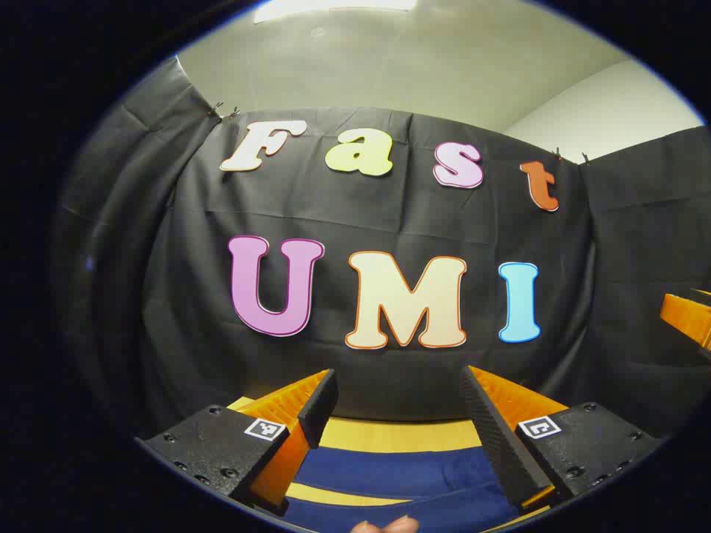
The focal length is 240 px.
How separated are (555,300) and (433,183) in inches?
25.93

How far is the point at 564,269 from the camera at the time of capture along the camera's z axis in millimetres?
636

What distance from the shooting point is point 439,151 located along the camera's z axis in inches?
29.27

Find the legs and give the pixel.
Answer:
(400, 474)

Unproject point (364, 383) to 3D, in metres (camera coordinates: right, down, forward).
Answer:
(0.011, 0.388, 0.622)

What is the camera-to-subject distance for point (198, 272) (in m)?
0.70

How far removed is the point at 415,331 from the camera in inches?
24.87

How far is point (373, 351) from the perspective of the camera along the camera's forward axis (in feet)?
2.05

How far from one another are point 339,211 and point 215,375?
799mm

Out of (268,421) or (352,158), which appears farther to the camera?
(352,158)

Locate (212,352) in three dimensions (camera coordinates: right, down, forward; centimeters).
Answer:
(-52.6, 33.5, 68.5)

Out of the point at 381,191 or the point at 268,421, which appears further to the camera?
the point at 381,191

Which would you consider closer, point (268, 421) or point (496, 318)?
point (268, 421)

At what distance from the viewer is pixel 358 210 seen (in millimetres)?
693

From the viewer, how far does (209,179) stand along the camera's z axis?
2.384 feet

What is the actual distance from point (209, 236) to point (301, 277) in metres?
0.39

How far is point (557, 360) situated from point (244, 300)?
114.5cm

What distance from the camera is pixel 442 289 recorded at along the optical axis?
639 mm
